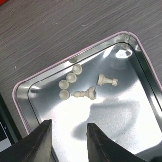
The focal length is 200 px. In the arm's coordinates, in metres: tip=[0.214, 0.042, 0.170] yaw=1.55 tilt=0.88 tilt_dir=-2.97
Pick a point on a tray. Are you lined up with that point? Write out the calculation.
Tray: pixel (126, 129)
Going straight down, the gripper lands at: (93, 113)
Error right in the picture ≈ 0.049 m
Error up in the picture ≈ -0.023 m
Picture right, in the arm's axes = (cos(yaw), sin(yaw)) = (cos(1.55), sin(1.55)) = (0.021, 1.000)
Picture up, in the arm's axes = (-sin(yaw), cos(yaw)) = (-1.000, 0.021)
Move = error right · picture right + error up · picture up = 0.049 · (0.021, 1.000) + (-0.023) · (-1.000, 0.021) = (0.024, 0.049) m
Target = tip + move = (0.214, 0.042) + (0.024, 0.049) = (0.238, 0.091) m
Length of the move = √(0.024² + 0.049²) = 0.055 m
Lined up (within 0.02 m)? 0.055 ≥ 0.02, so no
